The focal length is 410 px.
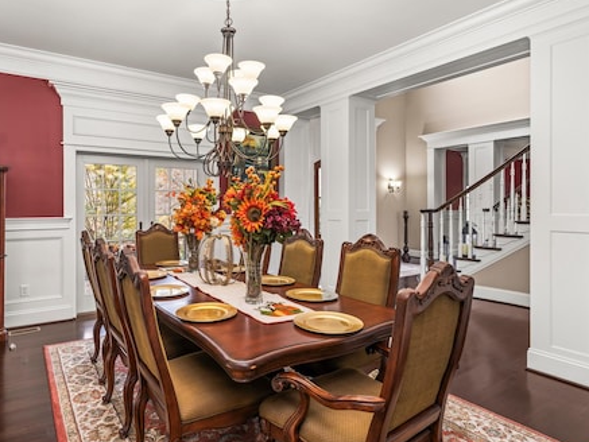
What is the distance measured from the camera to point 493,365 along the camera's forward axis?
3.34m

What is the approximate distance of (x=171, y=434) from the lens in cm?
158

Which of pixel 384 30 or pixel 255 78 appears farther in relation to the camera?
pixel 384 30

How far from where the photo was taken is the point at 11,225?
12.1ft

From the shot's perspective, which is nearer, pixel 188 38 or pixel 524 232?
pixel 188 38

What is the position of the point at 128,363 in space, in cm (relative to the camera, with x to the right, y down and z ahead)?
(-86, 73, 202)

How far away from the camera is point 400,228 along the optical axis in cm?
881

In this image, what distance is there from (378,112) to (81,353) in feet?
23.4

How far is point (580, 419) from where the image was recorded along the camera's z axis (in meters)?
2.59

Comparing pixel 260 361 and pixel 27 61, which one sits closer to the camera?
pixel 260 361

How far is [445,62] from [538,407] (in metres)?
2.70

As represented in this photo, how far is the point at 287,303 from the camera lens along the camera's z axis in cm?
222

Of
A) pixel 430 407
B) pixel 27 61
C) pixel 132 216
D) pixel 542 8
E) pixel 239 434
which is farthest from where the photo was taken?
pixel 132 216

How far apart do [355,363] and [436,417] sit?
2.41 feet

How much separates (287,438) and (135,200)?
3748 millimetres

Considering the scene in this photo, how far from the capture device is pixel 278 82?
194 inches

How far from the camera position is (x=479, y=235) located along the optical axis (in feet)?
18.6

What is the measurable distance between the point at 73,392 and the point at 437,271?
94.8 inches

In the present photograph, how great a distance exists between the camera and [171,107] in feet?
8.40

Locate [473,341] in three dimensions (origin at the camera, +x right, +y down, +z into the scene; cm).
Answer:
(157, 106, 388)

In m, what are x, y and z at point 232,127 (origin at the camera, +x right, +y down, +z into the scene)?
(-0.42, -0.62, 2.62)

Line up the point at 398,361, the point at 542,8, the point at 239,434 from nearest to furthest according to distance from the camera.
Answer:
the point at 398,361, the point at 239,434, the point at 542,8

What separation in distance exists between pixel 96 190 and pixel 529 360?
4.33 metres
